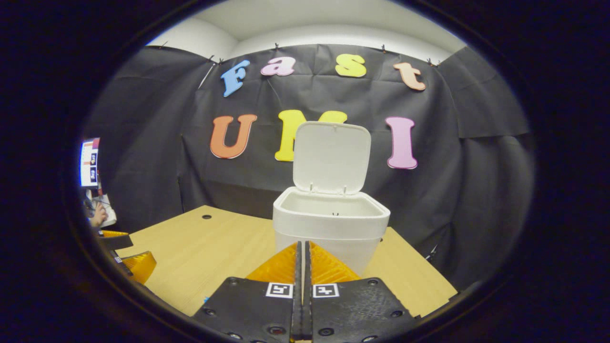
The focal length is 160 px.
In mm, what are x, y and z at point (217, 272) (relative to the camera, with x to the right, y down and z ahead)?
(-269, 324, 309)

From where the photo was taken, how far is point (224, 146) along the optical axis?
0.784 metres

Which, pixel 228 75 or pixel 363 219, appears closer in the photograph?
pixel 363 219

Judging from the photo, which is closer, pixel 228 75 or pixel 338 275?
pixel 338 275

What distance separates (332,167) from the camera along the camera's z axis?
38.2 cm

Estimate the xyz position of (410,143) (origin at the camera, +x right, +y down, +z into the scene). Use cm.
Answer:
(52.4, -19.6, 62.2)

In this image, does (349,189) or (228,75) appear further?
(228,75)

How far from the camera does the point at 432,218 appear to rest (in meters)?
0.614

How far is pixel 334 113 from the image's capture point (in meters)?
0.707

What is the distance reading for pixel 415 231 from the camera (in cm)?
65.3

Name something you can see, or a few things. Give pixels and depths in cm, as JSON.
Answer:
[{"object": "raised lid", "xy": [331, 157], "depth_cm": 37.7}, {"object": "open bin", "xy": [329, 224], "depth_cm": 20.7}]

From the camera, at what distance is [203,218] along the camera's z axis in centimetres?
64.0

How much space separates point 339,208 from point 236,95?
38.19 inches

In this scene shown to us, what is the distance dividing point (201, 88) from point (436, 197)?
5.937ft

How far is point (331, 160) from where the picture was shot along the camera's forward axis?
0.378 meters

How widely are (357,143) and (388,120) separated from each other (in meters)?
0.471

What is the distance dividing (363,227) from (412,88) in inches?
38.17

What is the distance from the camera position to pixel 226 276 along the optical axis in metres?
0.303
